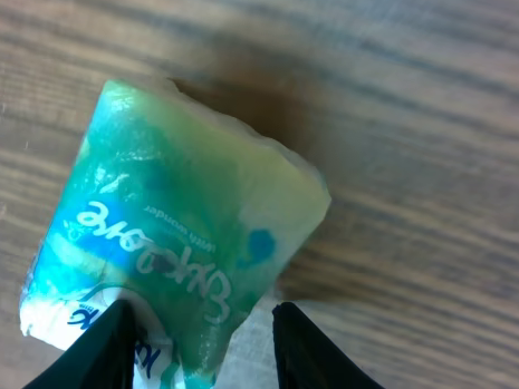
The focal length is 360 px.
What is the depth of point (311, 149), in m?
0.094
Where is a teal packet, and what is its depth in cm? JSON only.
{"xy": [192, 206], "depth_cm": 7.8}
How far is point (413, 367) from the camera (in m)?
0.105
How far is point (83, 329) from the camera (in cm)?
8.5
